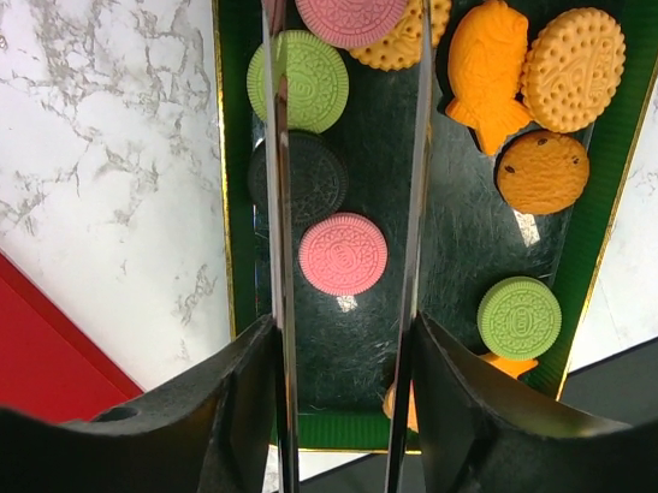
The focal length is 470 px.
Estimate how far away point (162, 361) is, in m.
0.28
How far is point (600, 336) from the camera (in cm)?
27.6
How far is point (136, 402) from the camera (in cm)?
8.3
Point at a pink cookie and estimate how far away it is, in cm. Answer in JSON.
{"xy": [349, 5], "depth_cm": 18.1}
